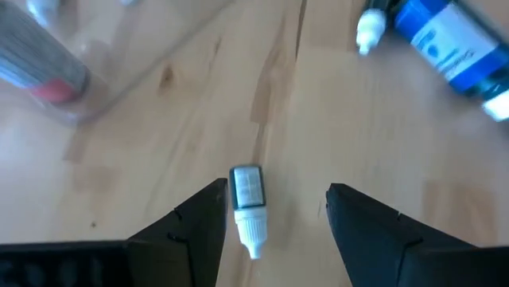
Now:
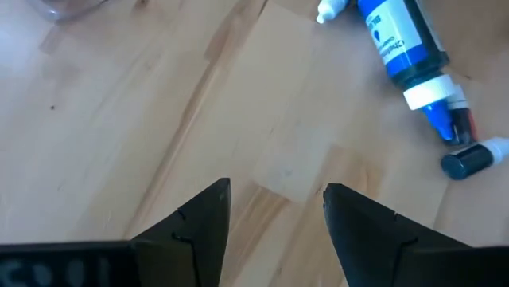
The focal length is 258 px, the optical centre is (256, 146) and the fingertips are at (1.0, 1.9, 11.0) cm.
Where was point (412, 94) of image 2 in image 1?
[496, 104]
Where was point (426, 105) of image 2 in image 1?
out of view
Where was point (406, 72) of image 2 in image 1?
[484, 83]
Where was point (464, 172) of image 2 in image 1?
out of view
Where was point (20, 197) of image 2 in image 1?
out of view
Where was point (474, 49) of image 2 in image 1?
out of view
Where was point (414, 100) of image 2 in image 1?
[500, 110]
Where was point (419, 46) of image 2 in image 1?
[492, 53]
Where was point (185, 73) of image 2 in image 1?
[236, 143]
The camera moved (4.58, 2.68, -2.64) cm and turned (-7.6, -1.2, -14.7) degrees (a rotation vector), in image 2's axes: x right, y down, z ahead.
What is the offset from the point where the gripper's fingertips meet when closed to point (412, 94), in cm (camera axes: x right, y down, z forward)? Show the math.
In image 1: (496, 104)
Lens distortion: small
Corrected for the turn = (496, 104) rotated by (7.6, 1.2, 14.7) degrees = (517, 133)
Parallax in x = 517 − 412 = 105 px
Pixels from centre = 517 − 256 = 261 px
Depth = (focal length × move right − pixels from centre × move ahead) ÷ parallax = (258 × 4.58 − 261 × (-2.64)) ÷ 105 = (1181.64 − (-689.04)) ÷ 105 = 1870.68 ÷ 105 = 17.8 cm
Right of the camera = (x − centre x) × depth ÷ focal length = (412 − 256) × 17.8 ÷ 258 = 10.8 cm
Down from the camera = (y − centre y) × depth ÷ focal length = (94 − 146) × 17.8 ÷ 258 = -3.6 cm
Offset = (right, down, depth) − fingertips = (10.8, -3.6, 17.8) − (1.0, 1.9, 11.0) = (9.8, -5.5, 6.8) cm
Between the fingers? no
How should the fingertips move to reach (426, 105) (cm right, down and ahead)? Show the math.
In image 1: out of view, so can't triangulate
Depth ≈ 16.6 cm
Right of the camera ≈ 11.1 cm
Down from the camera ≈ -2.6 cm
Offset = (right, down, depth) − fingertips = (11.1, -2.6, 16.6) − (1.0, 1.9, 11.0) = (10.1, -4.5, 5.6) cm
Between the fingers? no
